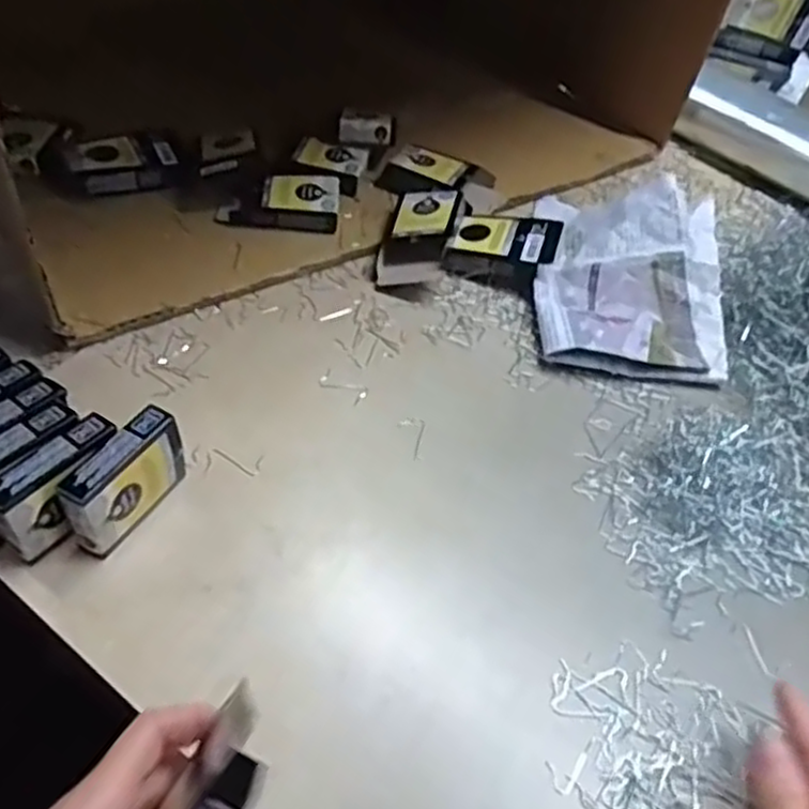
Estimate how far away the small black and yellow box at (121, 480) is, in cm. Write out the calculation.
Edges: (72, 531), (177, 426)
Actual span ≈ 8.5 cm
Span in the image = sqrt((177 - 72)^2 + (531 - 426)^2) = 148 px
Focal length ≈ 770 px
Distance = focal length * actual span / span in the image = 770 * 8.5 / 148 = 44.2 cm
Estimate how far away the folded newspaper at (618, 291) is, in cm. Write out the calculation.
Edges: (662, 172), (661, 381)
Actual span ≈ 16.4 cm
Span in the image = sqrt((662 - 661)^2 + (381 - 172)^2) = 209 px
Distance = focal length * actual span / span in the image = 770 * 16.4 / 209 = 60.4 cm
